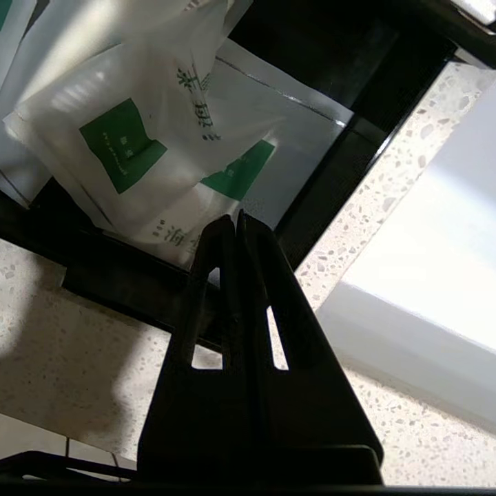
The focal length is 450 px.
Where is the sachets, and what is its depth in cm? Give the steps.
Pixel: (143, 151)
Edges: (106, 50), (197, 183)
Size in pixels = √((197 − 106)² + (183 − 50)²) = 161 px
Real size ≈ 5.9 cm
Distance from the camera = focal length × real size ÷ size in pixels = 450 × 5.9 ÷ 161 = 16.5 cm
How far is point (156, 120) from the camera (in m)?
0.17
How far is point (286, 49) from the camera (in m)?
0.17
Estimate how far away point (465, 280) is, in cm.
39.3
